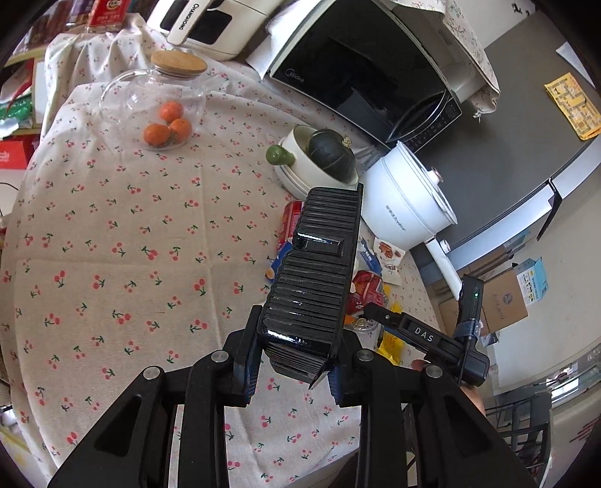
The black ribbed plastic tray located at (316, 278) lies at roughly 0.09 m from the camera.
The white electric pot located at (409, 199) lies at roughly 0.41 m from the camera.
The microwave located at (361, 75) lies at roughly 0.34 m from the camera.
